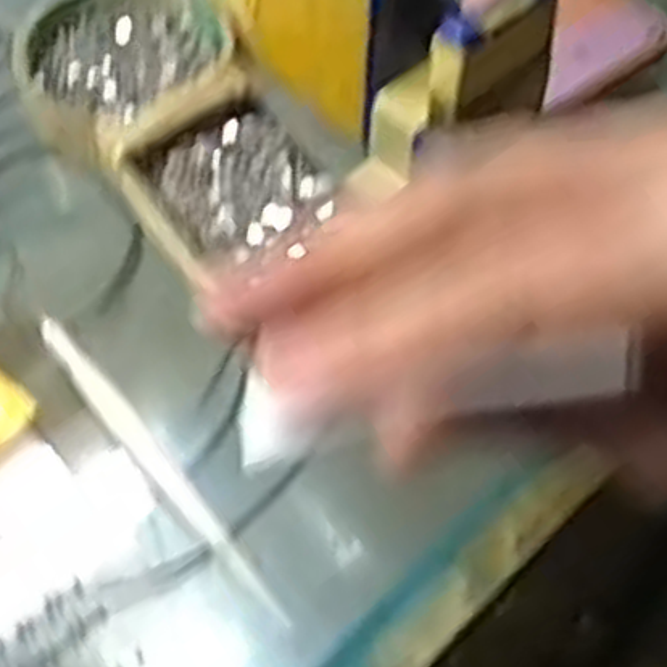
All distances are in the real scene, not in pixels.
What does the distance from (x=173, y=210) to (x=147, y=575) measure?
0.137 m

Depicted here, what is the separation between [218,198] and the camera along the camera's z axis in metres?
0.423

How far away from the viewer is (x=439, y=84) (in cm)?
38.7

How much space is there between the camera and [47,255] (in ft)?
2.133

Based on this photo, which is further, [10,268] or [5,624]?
[10,268]

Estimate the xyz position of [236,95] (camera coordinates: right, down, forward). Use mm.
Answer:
(-37, -89, 442)

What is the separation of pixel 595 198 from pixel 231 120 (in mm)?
268

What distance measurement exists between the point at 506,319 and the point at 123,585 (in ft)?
0.615

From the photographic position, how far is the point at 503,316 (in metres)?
0.191

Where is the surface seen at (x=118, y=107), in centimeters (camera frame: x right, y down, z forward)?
(-8.2, -8.7, 45.1)

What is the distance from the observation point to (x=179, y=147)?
1.448 feet

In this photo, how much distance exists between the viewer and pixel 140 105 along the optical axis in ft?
1.485

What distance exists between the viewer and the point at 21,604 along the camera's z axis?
1.095ft

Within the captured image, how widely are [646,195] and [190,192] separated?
253 millimetres

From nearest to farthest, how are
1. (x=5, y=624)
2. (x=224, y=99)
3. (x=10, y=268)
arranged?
(x=5, y=624)
(x=224, y=99)
(x=10, y=268)

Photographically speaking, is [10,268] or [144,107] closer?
[144,107]

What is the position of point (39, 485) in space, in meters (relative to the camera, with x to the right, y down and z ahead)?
(-0.089, 0.046, 0.353)

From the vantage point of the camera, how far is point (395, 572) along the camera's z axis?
0.357m

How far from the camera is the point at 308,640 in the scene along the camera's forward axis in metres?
0.340

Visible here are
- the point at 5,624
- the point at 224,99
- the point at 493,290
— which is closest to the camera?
the point at 493,290

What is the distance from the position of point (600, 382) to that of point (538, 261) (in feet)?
0.071

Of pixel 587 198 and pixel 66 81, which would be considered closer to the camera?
pixel 587 198
